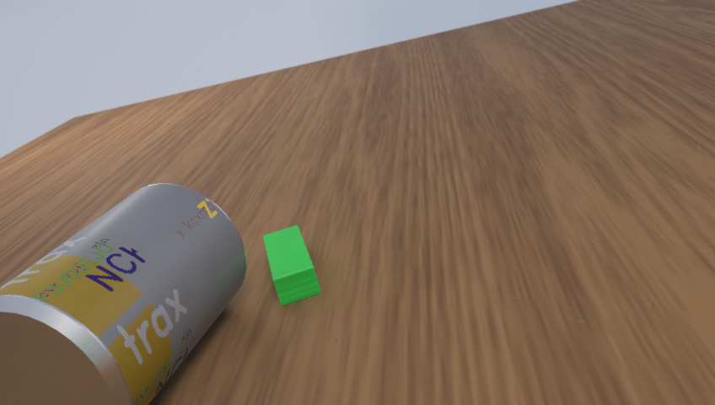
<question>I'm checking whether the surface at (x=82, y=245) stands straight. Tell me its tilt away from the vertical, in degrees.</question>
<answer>81</answer>
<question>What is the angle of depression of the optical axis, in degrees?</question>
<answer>21</answer>
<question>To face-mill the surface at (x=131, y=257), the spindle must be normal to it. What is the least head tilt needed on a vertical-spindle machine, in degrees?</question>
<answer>40</answer>
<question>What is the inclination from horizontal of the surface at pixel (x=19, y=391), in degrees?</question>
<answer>90</answer>
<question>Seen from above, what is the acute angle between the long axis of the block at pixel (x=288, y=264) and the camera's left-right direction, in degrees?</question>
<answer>77</answer>
